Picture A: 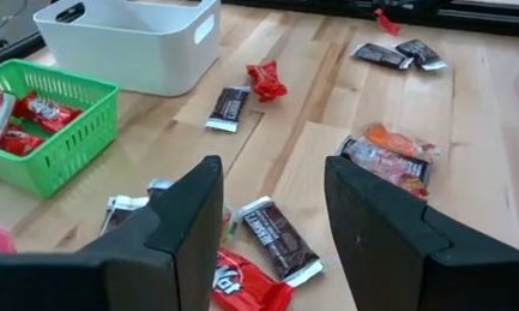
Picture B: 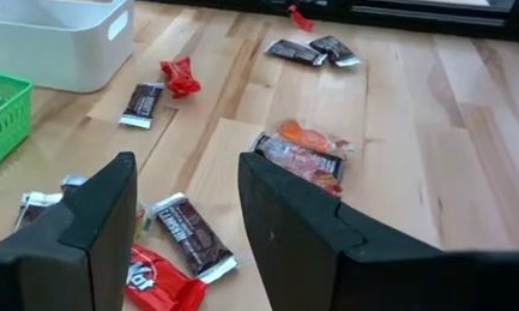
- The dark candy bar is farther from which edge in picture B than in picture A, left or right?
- Right
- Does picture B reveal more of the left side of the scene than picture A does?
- No
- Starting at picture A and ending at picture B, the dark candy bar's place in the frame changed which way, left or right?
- Left
